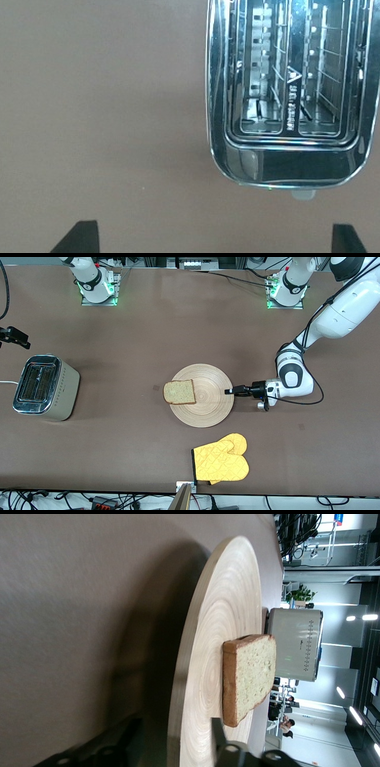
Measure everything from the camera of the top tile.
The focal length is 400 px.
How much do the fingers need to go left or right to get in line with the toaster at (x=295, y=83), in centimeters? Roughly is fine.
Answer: Right: 6 centimeters.
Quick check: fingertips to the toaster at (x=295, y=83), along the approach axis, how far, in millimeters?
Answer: Approx. 190 millimeters.
